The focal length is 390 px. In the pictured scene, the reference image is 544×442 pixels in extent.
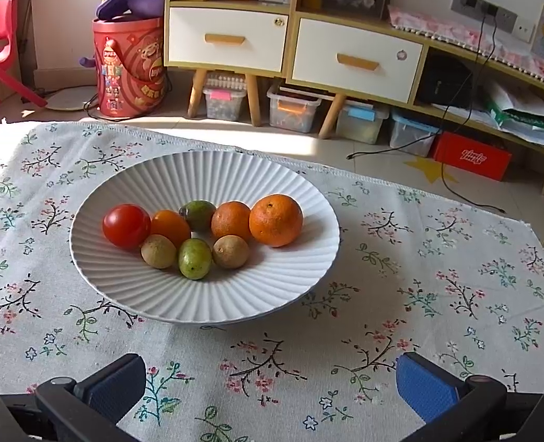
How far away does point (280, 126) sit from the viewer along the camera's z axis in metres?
1.27

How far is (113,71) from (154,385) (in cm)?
120.1

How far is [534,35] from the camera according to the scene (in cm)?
107.7

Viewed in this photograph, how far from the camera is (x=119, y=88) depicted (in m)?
1.19

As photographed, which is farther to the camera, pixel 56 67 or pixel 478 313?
pixel 56 67

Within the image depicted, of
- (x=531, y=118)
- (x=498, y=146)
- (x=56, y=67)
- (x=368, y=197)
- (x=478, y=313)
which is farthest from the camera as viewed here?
(x=56, y=67)

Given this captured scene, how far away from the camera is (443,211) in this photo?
0.43 meters

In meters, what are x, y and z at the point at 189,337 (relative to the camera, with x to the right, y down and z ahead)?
(-0.056, 0.079, 0.252)

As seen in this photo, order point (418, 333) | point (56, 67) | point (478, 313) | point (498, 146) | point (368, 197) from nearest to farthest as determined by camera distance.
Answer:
point (418, 333), point (478, 313), point (368, 197), point (498, 146), point (56, 67)

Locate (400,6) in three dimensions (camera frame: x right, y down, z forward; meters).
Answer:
(0.434, -0.754, 1.146)

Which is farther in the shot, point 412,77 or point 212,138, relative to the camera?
point 212,138

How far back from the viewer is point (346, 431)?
21.4 centimetres

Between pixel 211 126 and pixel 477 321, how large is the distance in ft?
3.56

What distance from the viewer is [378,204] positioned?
16.65 inches

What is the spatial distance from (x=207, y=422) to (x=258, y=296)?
0.294ft

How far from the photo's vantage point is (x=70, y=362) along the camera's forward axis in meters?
0.23

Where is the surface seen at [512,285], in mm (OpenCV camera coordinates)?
(252, 60, 347)

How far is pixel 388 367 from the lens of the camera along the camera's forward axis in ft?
0.85

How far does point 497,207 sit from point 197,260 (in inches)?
44.35

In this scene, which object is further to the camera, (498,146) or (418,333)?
(498,146)

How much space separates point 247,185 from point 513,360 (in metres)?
0.29

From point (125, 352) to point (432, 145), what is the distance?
1.24 m

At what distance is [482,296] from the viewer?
32.8 centimetres
